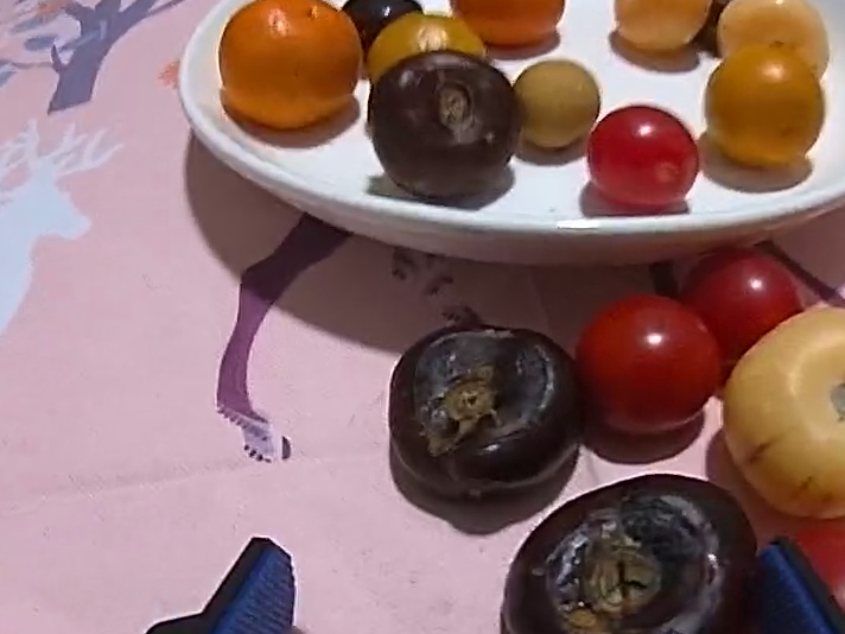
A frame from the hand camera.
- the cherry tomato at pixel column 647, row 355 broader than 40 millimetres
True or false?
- False
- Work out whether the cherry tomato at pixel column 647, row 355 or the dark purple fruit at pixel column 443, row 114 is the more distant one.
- The dark purple fruit
